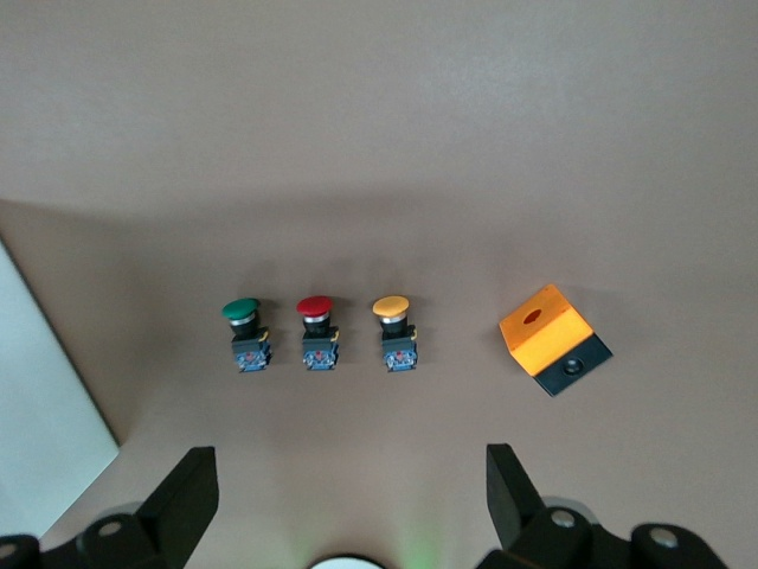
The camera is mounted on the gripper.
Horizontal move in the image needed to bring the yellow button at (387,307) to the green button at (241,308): left.
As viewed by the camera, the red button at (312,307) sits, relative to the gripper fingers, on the left.
